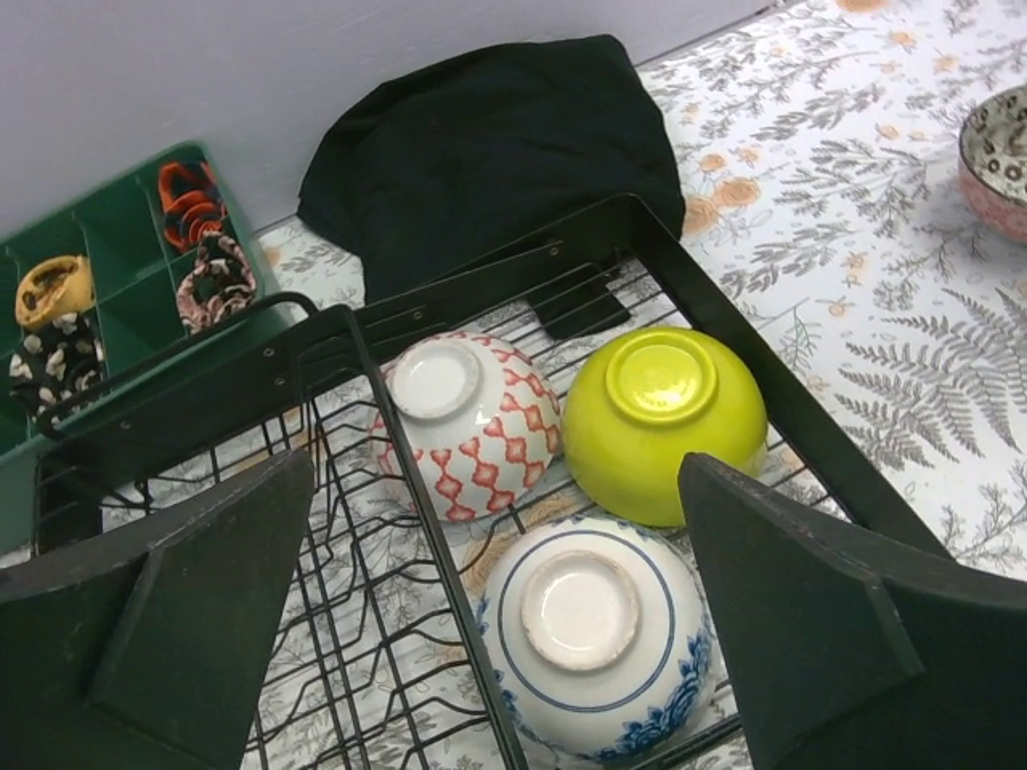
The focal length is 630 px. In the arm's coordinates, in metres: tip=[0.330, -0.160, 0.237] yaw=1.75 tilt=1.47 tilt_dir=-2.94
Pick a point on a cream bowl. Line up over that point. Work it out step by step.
Cream bowl: pixel (478, 413)
Where the gripper would land: (562, 612)
Offset right in the image ≈ -0.039 m
Offset up in the image ≈ 0.105 m
Image right, in the arm's axes = (cos(yaw), sin(yaw)) = (cos(1.75), sin(1.75)) = (-0.178, 0.984)
Image up, in the arm's axes = (-sin(yaw), cos(yaw)) = (-0.984, -0.178)
Move = offset right × image right + offset up × image up = -0.039 × (-0.178, 0.984) + 0.105 × (-0.984, -0.178) = (-0.096, -0.057) m
New position = tip + move = (0.330, -0.160) + (-0.096, -0.057) = (0.234, -0.217) m
Length of the move = √((-0.096)² + (-0.057)²) = 0.112 m
Lined up already (within 0.02 m)? 0.112 ≥ 0.02, so no
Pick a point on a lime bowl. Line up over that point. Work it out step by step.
Lime bowl: pixel (661, 393)
Where the gripper would land: (562, 612)
Offset right in the image ≈ 0.052 m
Offset up in the image ≈ 0.097 m
Image right, in the arm's axes = (cos(yaw), sin(yaw)) = (cos(1.75), sin(1.75)) = (-0.178, 0.984)
Image up, in the arm's axes = (-sin(yaw), cos(yaw)) = (-0.984, -0.178)
Move = offset right × image right + offset up × image up = 0.052 × (-0.178, 0.984) + 0.097 × (-0.984, -0.178) = (-0.105, 0.034) m
New position = tip + move = (0.330, -0.160) + (-0.105, 0.034) = (0.225, -0.126) m
Length of the move = √((-0.105)² + 0.034²) = 0.110 m
Lined up already (within 0.02 m)? 0.110 ≥ 0.02, so no
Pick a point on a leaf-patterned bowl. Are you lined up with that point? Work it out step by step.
Leaf-patterned bowl: pixel (992, 137)
Where the gripper would land: (562, 612)
Offset right in the image ≈ 0.282 m
Offset up in the image ≈ 0.284 m
Image right, in the arm's axes = (cos(yaw), sin(yaw)) = (cos(1.75), sin(1.75)) = (-0.178, 0.984)
Image up, in the arm's axes = (-sin(yaw), cos(yaw)) = (-0.984, -0.178)
Move = offset right × image right + offset up × image up = 0.282 × (-0.178, 0.984) + 0.284 × (-0.984, -0.178) = (-0.330, 0.227) m
New position = tip + move = (0.330, -0.160) + (-0.330, 0.227) = (0.000, 0.067) m
Length of the move = √((-0.330)² + 0.227²) = 0.401 m
Lined up (within 0.02 m)? 0.401 ≥ 0.02, so no
